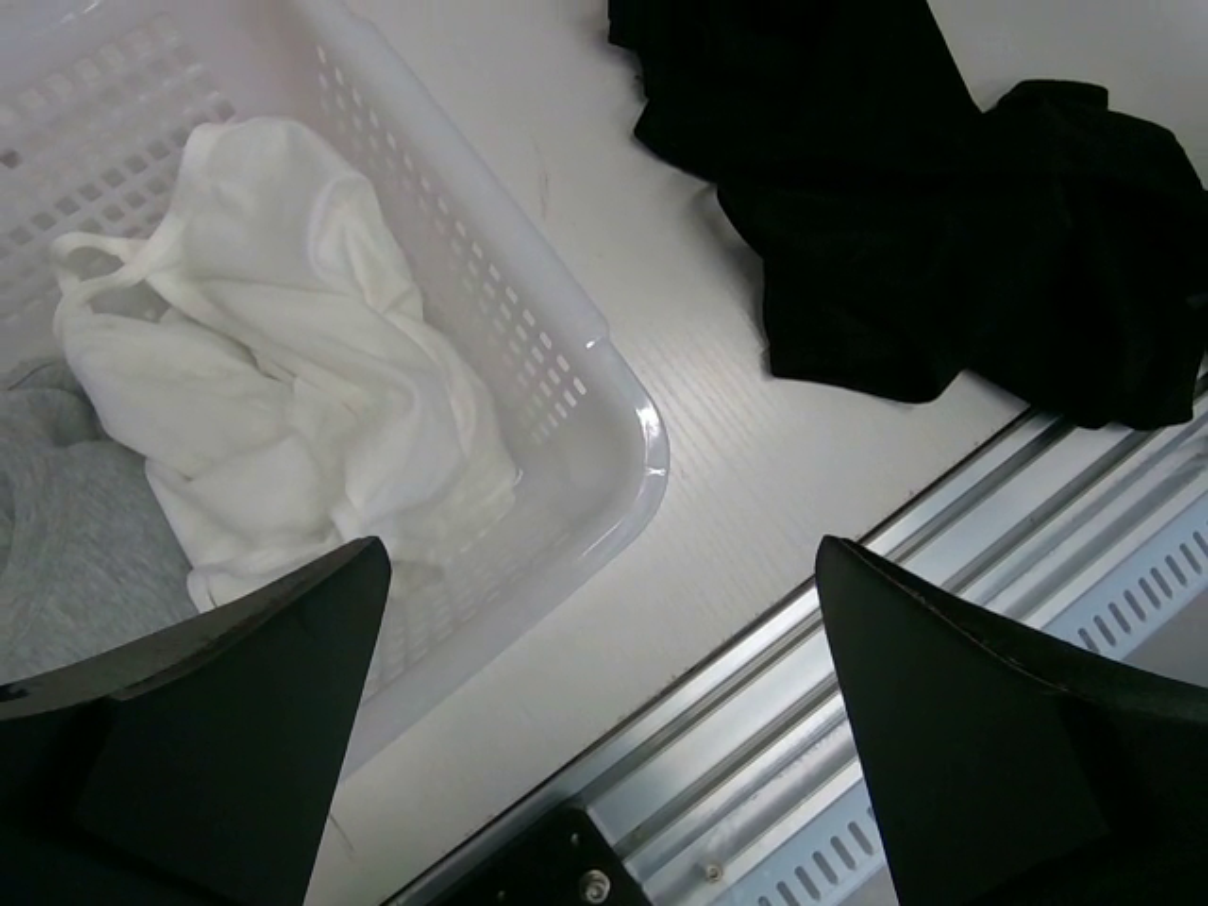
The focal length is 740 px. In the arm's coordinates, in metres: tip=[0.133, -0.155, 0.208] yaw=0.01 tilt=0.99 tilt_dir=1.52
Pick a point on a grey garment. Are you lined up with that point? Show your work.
Grey garment: at (95, 567)
Spot straight below the gripper: (577, 547)
Offset right in the picture ~ -0.169 m
Offset up in the picture ~ -0.008 m
Picture right, in the arm's axes = (cos(yaw), sin(yaw)) = (cos(0.01), sin(0.01)) = (1.000, 0.010)
Picture up, in the arm's axes = (-sin(yaw), cos(yaw)) = (-0.010, 1.000)
Move = offset right * picture right + offset up * picture up = -0.169 * (1.000, 0.010) + (-0.008) * (-0.010, 1.000) = (-0.169, -0.010) m
Goal = tip + move = (0.133, -0.155) + (-0.169, -0.010) = (-0.036, -0.165) m
Length of the move = sqrt((-0.169)**2 + (-0.010)**2) = 0.169 m
Lined up (within 0.02 m)? 0.169 >= 0.02, so no
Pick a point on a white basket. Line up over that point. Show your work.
White basket: at (110, 80)
Spot straight below the gripper: (577, 547)
Offset right in the picture ~ -0.171 m
Offset up in the picture ~ 0.169 m
Picture right, in the arm's axes = (cos(yaw), sin(yaw)) = (cos(0.01), sin(0.01)) = (1.000, 0.010)
Picture up, in the arm's axes = (-sin(yaw), cos(yaw)) = (-0.010, 1.000)
Move = offset right * picture right + offset up * picture up = -0.171 * (1.000, 0.010) + 0.169 * (-0.010, 1.000) = (-0.173, 0.167) m
Goal = tip + move = (0.133, -0.155) + (-0.173, 0.167) = (-0.040, 0.012) m
Length of the move = sqrt((-0.173)**2 + 0.167**2) = 0.240 m
Lined up before moving (within 0.02 m)? 0.240 >= 0.02, so no
